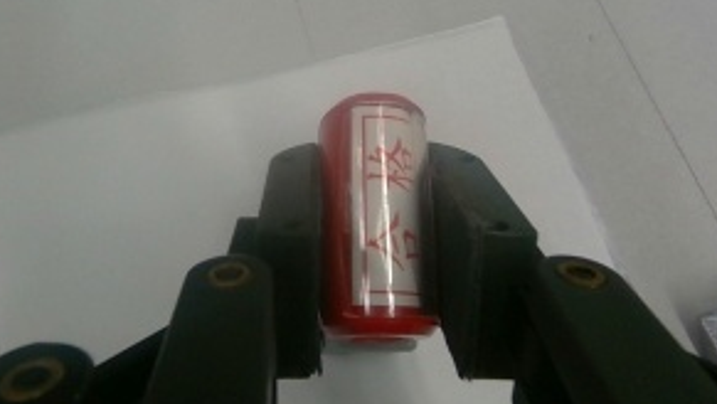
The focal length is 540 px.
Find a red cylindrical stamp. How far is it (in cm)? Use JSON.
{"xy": [370, 131], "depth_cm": 9.4}
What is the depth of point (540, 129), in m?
0.147
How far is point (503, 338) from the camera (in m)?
0.075
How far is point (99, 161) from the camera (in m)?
0.143
